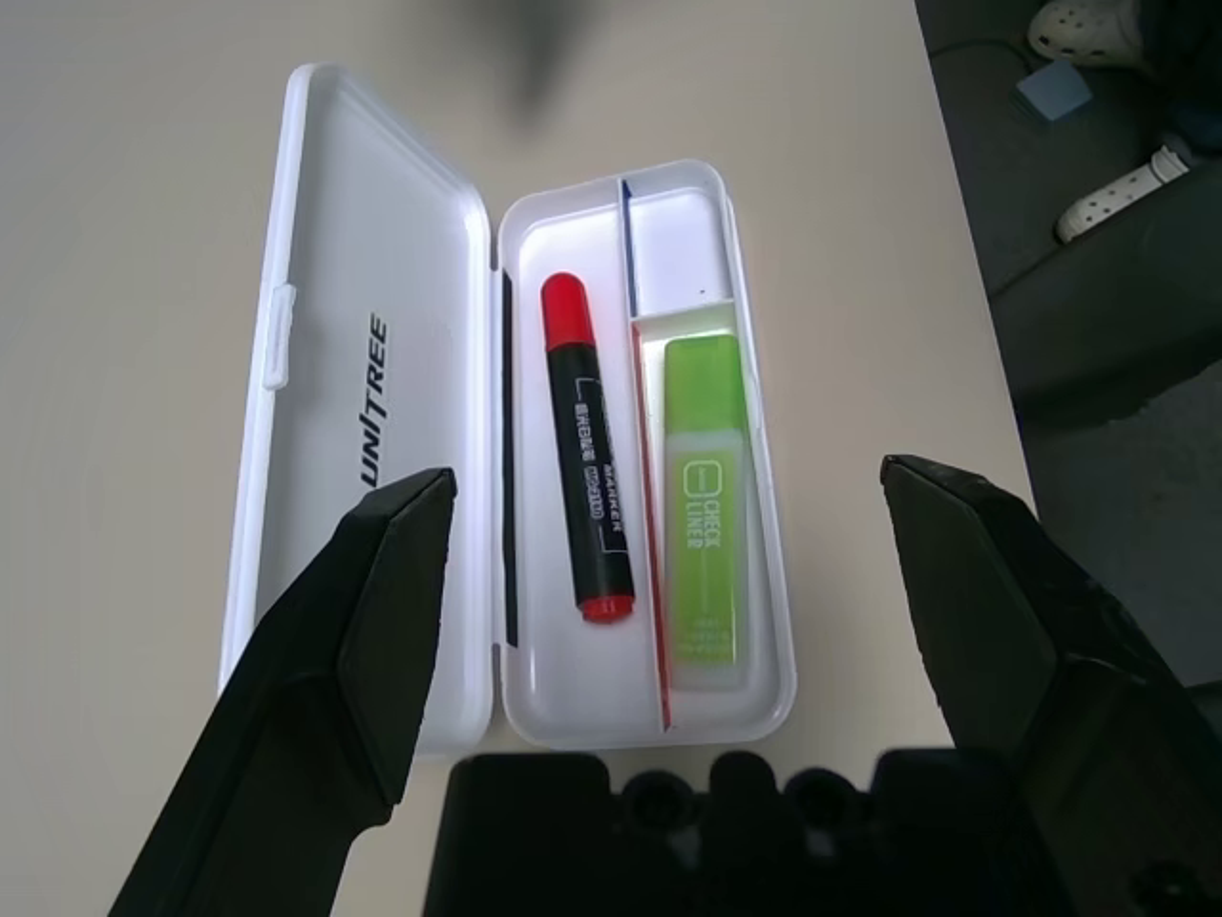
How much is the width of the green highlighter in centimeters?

around 2.4 centimeters

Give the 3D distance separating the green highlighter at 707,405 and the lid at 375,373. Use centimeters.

around 10.1 centimeters

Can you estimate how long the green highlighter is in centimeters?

around 11.0 centimeters

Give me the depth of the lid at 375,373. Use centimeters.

around 21.9 centimeters

